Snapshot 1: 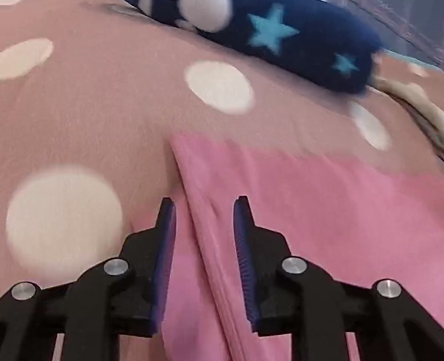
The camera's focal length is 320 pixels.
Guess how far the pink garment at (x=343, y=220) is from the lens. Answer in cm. 23.7
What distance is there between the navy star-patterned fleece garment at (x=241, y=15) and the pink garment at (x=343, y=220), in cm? 23.2
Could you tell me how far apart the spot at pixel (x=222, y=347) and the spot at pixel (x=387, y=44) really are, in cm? 111.2
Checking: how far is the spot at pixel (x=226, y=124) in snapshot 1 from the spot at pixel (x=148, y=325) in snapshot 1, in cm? 20.8
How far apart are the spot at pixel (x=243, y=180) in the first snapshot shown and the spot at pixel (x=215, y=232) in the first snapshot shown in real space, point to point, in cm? 5.7
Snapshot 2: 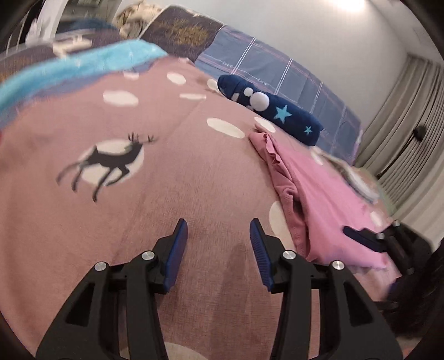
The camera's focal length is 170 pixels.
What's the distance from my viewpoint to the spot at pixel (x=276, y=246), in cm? 8.6
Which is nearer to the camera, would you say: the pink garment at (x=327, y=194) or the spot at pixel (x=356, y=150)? pink garment at (x=327, y=194)
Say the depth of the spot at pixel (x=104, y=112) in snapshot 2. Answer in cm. 17.9
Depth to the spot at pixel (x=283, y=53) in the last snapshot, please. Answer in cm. 92.9
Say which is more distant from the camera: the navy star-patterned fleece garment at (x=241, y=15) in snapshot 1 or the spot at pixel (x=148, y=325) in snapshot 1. navy star-patterned fleece garment at (x=241, y=15) in snapshot 1
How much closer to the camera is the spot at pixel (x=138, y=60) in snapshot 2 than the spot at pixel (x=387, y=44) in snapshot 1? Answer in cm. 52.7
